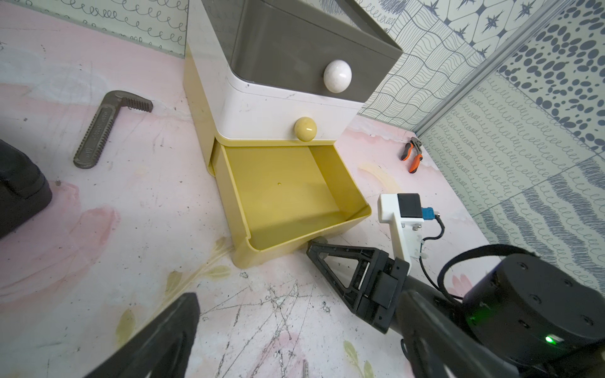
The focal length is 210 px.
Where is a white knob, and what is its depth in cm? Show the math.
Pixel: (337, 74)
Edge pixels: (323, 76), (351, 76)
Span in the image = 351 − 323 = 28 px
Physical span ≈ 2.8 cm
Distance = focal length × physical span ÷ span in the image = 210 × 2.8 ÷ 28 = 21.0 cm
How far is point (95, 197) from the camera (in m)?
0.220
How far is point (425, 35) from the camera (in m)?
0.534
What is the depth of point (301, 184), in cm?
35.9
